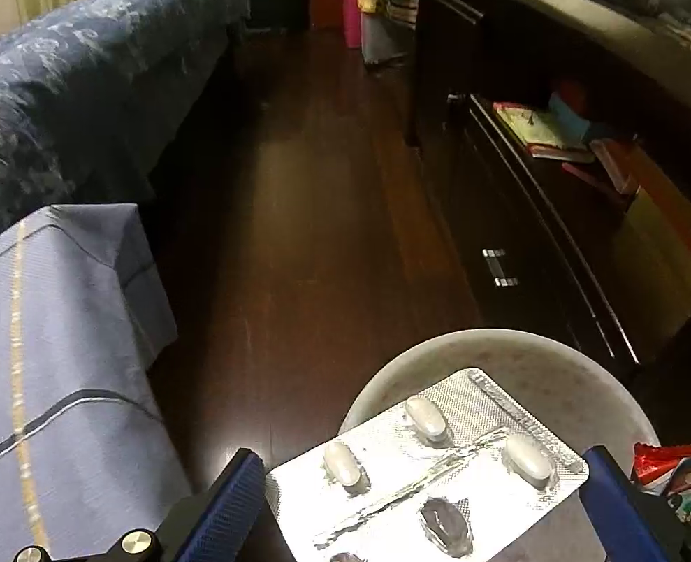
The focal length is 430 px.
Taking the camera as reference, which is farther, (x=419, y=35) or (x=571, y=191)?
(x=419, y=35)

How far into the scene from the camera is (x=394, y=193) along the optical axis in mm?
1120

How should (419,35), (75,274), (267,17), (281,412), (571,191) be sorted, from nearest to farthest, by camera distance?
1. (75,274)
2. (571,191)
3. (281,412)
4. (419,35)
5. (267,17)

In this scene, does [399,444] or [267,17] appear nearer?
[399,444]

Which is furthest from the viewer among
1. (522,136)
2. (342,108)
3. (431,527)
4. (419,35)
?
(342,108)

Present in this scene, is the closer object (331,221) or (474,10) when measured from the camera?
(474,10)

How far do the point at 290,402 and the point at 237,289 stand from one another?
11.71 inches

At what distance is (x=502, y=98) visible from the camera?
721 mm

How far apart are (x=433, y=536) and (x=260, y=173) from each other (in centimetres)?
121.0

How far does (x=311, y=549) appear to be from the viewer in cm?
9.7

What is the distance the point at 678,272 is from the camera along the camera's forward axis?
387 mm

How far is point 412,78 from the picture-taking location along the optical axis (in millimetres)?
1143

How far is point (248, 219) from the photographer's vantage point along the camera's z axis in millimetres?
1059

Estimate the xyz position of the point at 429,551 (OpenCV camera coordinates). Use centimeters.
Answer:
(1.9, 6.6, 8.9)

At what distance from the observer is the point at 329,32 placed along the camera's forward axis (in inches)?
88.92

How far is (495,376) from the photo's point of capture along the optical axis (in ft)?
1.015

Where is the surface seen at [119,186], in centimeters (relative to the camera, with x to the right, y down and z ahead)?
(-41.7, -18.1, 69.6)

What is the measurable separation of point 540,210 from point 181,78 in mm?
976

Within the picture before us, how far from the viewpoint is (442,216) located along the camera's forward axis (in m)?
1.048

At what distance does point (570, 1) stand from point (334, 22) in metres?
2.234

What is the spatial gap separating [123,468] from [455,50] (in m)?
0.881

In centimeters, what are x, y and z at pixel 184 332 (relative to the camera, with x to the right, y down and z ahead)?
(-33.0, 9.5, 82.5)

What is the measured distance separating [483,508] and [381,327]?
72.7cm
